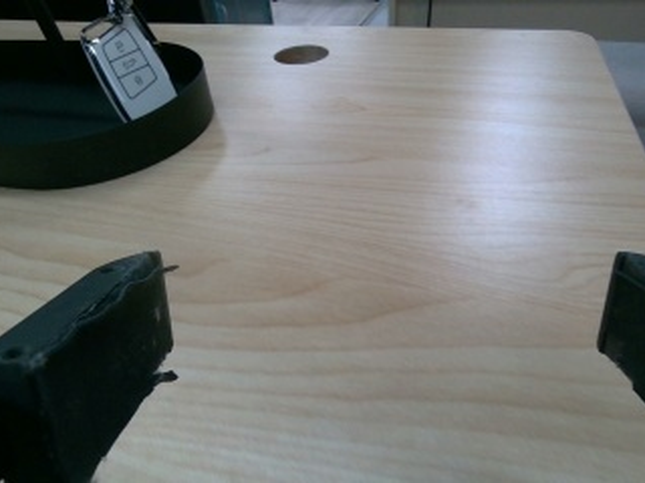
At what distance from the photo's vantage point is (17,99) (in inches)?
14.15

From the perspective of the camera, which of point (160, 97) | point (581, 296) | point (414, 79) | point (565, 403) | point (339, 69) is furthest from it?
point (339, 69)

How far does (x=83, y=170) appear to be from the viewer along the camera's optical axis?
25.2 cm

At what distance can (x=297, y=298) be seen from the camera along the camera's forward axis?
0.180 metres

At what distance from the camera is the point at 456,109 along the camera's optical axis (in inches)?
11.46

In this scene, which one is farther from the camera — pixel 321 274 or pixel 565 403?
pixel 321 274

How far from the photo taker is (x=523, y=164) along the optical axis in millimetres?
238

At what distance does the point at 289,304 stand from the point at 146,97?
18.3 cm

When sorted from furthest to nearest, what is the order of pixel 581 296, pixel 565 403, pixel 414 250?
pixel 414 250 → pixel 581 296 → pixel 565 403

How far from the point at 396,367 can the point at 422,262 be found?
0.175 ft

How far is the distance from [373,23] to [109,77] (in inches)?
101.17

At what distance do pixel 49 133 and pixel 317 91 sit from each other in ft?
0.618

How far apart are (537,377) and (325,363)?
0.238 ft

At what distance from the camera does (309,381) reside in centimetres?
15.2

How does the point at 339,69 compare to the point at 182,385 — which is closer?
the point at 182,385

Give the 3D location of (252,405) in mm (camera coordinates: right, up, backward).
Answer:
(-23, -55, -147)

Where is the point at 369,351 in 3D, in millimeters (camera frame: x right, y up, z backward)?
(17, -40, -158)

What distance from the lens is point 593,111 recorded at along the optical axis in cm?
27.4

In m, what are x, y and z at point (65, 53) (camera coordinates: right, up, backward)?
(-0.204, 0.150, -0.359)

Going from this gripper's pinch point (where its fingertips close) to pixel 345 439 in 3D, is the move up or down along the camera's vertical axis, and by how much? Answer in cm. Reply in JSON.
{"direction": "down", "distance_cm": 5.5}

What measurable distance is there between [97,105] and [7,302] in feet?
0.631

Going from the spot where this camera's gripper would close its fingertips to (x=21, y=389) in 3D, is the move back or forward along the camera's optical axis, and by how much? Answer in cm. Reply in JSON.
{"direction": "back", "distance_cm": 5.6}

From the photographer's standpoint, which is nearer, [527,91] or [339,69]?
[527,91]

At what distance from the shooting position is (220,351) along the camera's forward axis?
16.4cm

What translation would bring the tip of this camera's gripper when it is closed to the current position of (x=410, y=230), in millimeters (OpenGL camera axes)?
(26, 12, -93)

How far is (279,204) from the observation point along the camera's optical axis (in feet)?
0.749

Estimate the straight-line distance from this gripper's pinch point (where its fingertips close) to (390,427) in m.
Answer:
0.058
